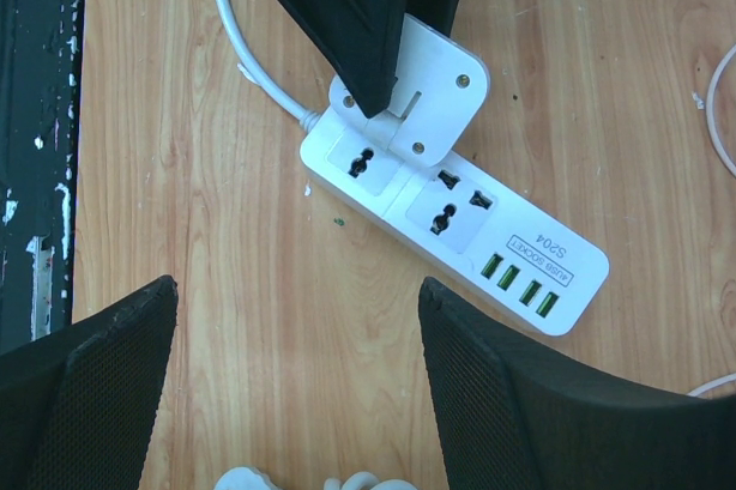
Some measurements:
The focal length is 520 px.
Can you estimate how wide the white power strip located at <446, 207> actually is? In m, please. 0.050 m
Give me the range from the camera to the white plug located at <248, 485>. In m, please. 0.250 m
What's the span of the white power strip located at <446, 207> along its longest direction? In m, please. 0.157 m
